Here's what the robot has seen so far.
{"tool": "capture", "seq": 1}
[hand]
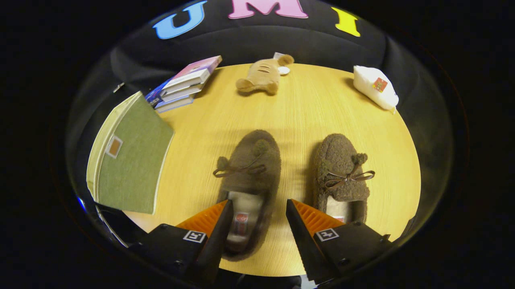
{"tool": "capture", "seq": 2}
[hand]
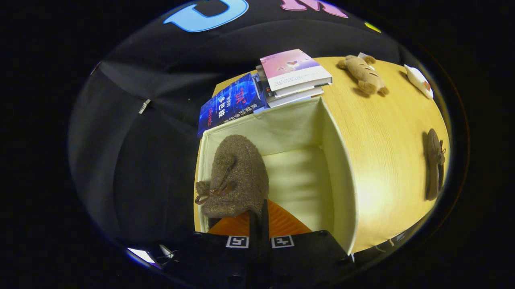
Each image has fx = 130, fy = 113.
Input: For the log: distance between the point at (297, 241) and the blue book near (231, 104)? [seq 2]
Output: My estimate is 409 mm.
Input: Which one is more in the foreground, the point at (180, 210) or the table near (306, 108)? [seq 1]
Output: The point at (180, 210) is closer to the camera.
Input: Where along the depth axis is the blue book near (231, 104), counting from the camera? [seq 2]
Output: Depth: 381 mm.
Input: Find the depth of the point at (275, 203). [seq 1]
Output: It's about 203 mm away.
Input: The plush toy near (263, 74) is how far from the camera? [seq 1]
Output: About 310 mm from the camera.
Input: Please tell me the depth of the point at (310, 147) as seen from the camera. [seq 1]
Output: I'd say 247 mm.
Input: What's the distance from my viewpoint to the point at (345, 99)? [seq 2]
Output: Close to 307 mm.
